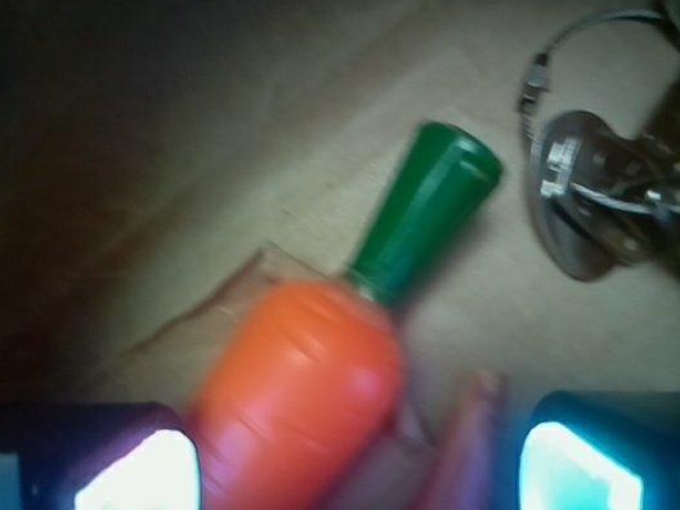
**Question:** Looking at this photo, what's the depth of the spot at pixel [139, 171]? Write numbers in words.
**Answer:** ninety-five millimetres

**Question:** Measure how much further back the spot at pixel [231, 256] is relative to the spot at pixel [241, 499]. Write numbers in words.
**Answer:** twenty-three millimetres

**Question:** From the camera, how far is the carrot at [303, 393]? Write numbers in words.
**Answer:** seventy-one millimetres

**Question:** How far into the scene is the spot at pixel [356, 196], counting from the camera? Write numbers in words.
**Answer:** ninety-five millimetres

**Question:** For this image, determine the depth of the spot at pixel [604, 88]. Write numbers in words.
**Answer:** ninety-one millimetres

**Question:** Find the distance between the spot at pixel [173, 260] and the camera. Write numbers in words.
**Answer:** ninety-five millimetres

